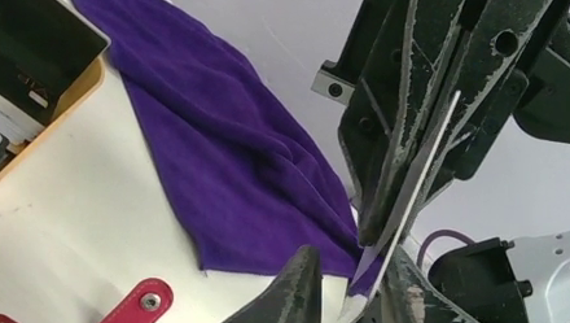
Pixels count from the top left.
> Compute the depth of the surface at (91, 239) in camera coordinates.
333 millimeters
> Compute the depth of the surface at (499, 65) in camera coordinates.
182 millimeters
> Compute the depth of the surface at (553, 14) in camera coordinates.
210 millimeters
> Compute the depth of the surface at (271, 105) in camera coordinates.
582 millimeters
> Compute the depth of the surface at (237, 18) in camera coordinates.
686 millimeters
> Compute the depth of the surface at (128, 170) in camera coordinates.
394 millimeters
